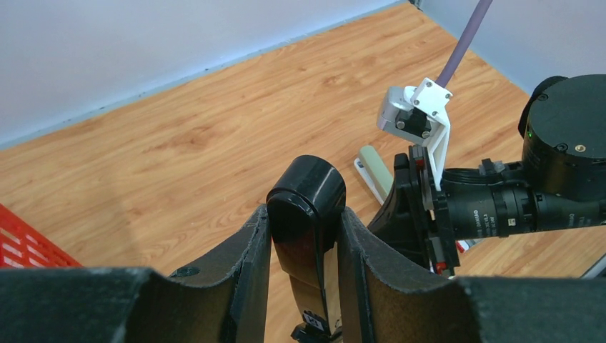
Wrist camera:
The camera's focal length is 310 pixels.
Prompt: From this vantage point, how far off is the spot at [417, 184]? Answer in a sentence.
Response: Measured from the camera, the spot at [417, 184] is 9.1 inches away.

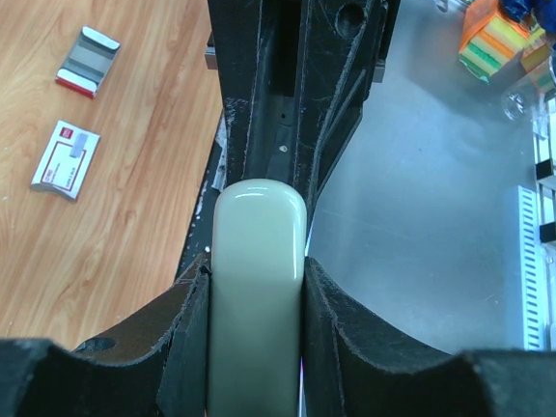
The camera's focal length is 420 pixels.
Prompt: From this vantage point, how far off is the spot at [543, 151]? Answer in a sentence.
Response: Measured from the camera, the spot at [543, 151] is 27.9 inches away.

